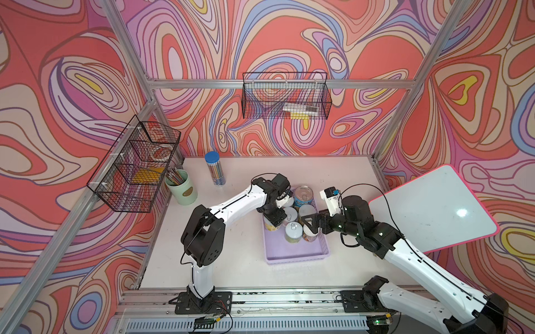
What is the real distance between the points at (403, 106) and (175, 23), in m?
1.042
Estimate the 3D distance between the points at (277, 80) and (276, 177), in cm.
46.5
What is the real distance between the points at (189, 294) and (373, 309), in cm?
60.2
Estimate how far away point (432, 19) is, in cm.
74.9
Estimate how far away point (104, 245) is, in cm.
69.9
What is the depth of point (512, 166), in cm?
56.5
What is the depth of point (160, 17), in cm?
73.4
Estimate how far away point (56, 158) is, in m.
0.537
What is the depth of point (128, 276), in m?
0.808
